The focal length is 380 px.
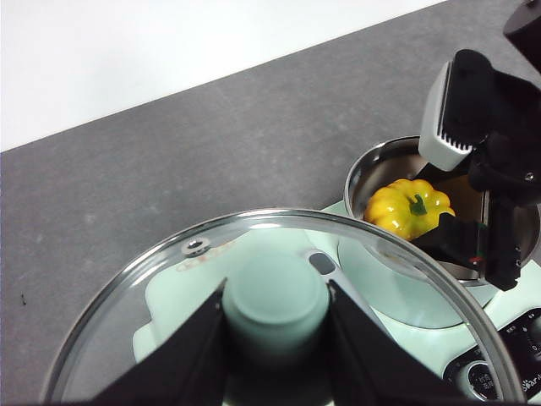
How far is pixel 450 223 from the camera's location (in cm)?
27.6

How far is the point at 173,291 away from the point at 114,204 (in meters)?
0.395

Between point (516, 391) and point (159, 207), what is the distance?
45.2cm

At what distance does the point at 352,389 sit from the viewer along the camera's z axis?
0.081 meters

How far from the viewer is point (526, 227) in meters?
0.323

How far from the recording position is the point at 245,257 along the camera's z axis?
0.174 m

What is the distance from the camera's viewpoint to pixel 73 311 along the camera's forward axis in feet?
1.381

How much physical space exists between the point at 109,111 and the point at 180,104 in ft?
0.368

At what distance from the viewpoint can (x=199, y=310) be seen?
3.92 inches

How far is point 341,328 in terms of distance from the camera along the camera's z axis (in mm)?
88

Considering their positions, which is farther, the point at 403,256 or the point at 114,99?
the point at 114,99

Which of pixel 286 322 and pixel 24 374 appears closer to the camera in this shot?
pixel 286 322

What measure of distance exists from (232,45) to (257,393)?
0.635 meters

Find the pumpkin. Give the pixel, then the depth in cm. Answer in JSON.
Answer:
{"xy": [408, 209], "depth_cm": 34.2}

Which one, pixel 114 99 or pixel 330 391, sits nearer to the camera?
pixel 330 391

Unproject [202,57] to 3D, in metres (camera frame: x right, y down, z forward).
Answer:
(-0.124, -0.242, 0.640)

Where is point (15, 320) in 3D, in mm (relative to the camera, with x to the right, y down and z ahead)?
(-283, 127, 416)

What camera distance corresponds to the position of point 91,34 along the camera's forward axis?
1.733 ft
